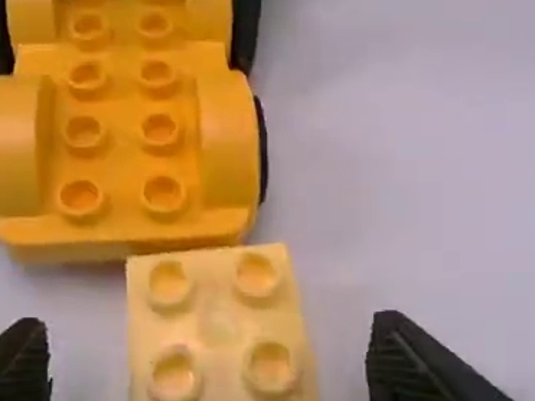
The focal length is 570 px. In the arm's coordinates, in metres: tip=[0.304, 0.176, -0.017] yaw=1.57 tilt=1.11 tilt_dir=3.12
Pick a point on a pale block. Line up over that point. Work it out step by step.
Pale block: pixel (222, 365)
Spot straight below the gripper: (211, 349)
Offset right in the picture ~ 0.002 m
Offset up in the picture ~ -0.003 m
Picture right, in the arm's axes = (cos(yaw), sin(yaw)) = (cos(1.57), sin(1.57)) = (0.001, 1.000)
Picture up, in the arm's axes = (-sin(yaw), cos(yaw)) = (-1.000, 0.001)
Move = offset right * picture right + offset up * picture up = 0.002 * (0.001, 1.000) + (-0.003) * (-1.000, 0.001) = (0.003, 0.002) m
Target = tip + move = (0.304, 0.176) + (0.003, 0.002) = (0.307, 0.178) m
Length of the move = sqrt(0.003**2 + 0.002**2) = 0.004 m
Lined up to begin with (within 0.02 m)? 0.004 < 0.02, so yes
